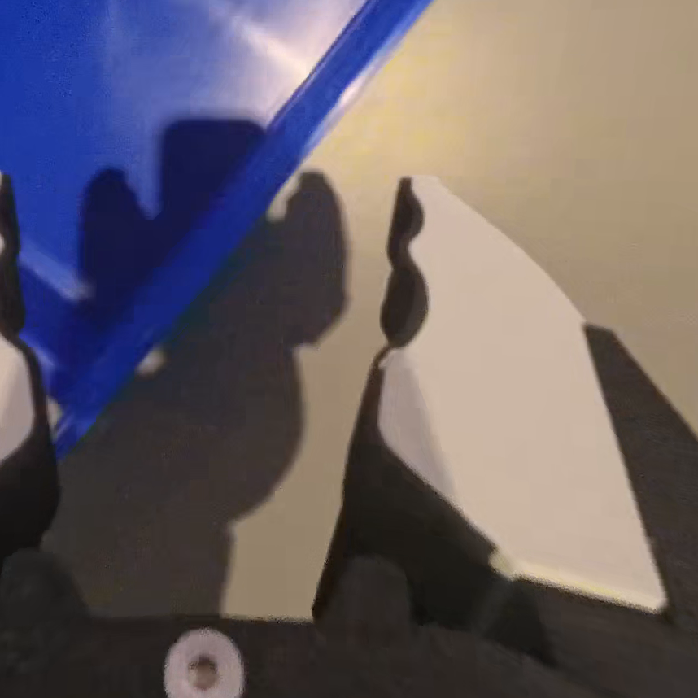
So how far away from us is the point at x=660, y=172 in this picture? Tell me briefly. The camera depth at the point at x=660, y=172 is 29.6 cm.
How far back from the point at x=525, y=635 is the point at x=126, y=37 along the optical axis? Answer in a sentence. Along the optical axis, the point at x=126, y=37 is offset behind the point at x=525, y=635 by 18.0 cm.
Find the distance between the point at x=243, y=432 and the camera. Tell me briefly. The point at x=243, y=432 is at a depth of 31.7 cm.
Estimate, in the real 3D scene, the distance from the point at x=243, y=432 to the point at x=660, y=172. Answer in a sentence. The straight-line distance between the point at x=243, y=432 and the point at x=660, y=172 is 21.1 cm.
